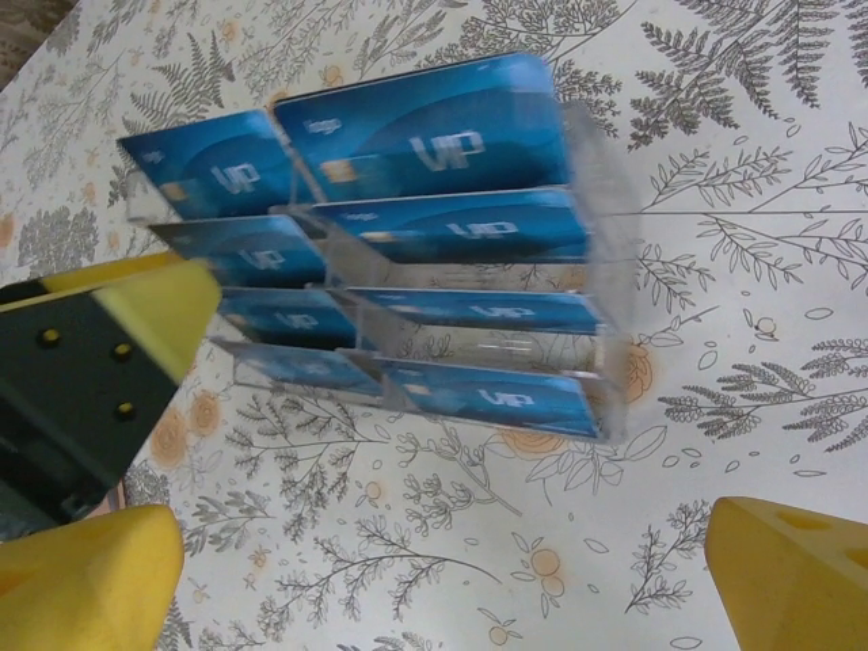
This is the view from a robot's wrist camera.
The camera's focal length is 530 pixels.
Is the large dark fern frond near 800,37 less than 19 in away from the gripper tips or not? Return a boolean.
true
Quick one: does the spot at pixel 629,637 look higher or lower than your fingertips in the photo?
In the photo, the spot at pixel 629,637 appears lower than the fingertips.
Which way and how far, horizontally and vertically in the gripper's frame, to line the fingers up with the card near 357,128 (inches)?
The gripper should go 1 in left and 2 in up.
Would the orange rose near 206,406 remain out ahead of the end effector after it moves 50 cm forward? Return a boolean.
false
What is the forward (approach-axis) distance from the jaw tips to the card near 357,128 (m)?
Something like 0.10 m.
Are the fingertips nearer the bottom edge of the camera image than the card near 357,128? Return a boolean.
True.
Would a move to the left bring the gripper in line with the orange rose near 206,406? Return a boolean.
true
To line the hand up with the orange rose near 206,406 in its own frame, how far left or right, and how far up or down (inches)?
You'd move 6 in left and 5 in down.
